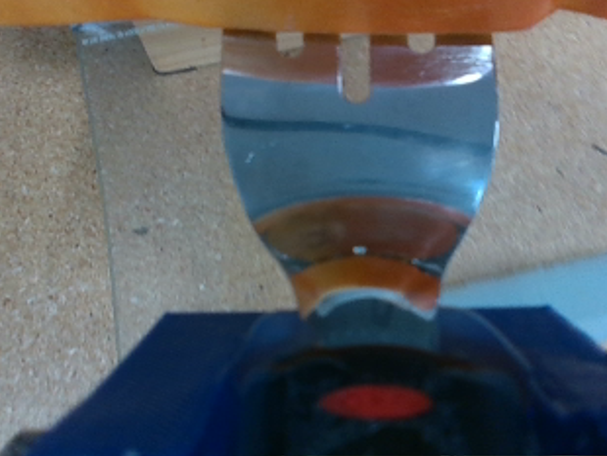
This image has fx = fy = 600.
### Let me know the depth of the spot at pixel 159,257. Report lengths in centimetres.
26.8 cm.

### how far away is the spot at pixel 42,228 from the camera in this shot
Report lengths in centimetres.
27.6 cm.

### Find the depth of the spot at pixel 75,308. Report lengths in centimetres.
26.2 cm.

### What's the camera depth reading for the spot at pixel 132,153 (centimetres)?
28.6 cm.

